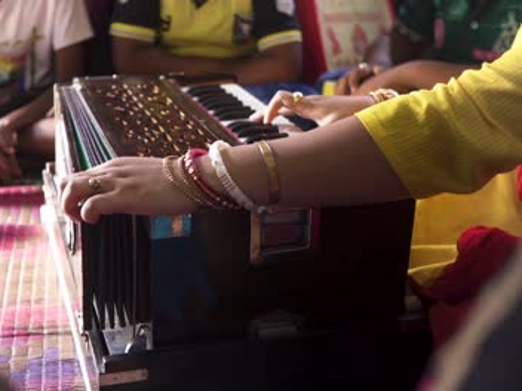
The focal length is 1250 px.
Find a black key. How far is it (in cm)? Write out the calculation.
Pixel: (218, 99)
Edges: (197, 99), (238, 99)
Apparent size = 238 - 197 = 41 px
Actual size ≈ 4.7 cm
Distance from the camera = focal length × actual size / apparent size = 1250 × 4.7 / 41 = 143.3 cm
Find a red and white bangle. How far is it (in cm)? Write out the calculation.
Pixel: (229, 181)
Edges: (211, 145), (254, 212)
Apparent size = √((254 - 211)² + (212 - 145)²) = 80 px
Actual size ≈ 7.1 cm
Distance from the camera = focal length × actual size / apparent size = 1250 × 7.1 / 80 = 110.9 cm
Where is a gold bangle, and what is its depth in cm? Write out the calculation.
Pixel: (270, 172)
Edges: (264, 139), (276, 203)
Apparent size = √((276 - 264)² + (203 - 139)²) = 65 px
Actual size ≈ 5.8 cm
Distance from the camera = focal length × actual size / apparent size = 1250 × 5.8 / 65 = 111.5 cm
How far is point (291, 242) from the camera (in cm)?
116.9
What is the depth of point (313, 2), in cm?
231.8
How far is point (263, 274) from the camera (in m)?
1.167
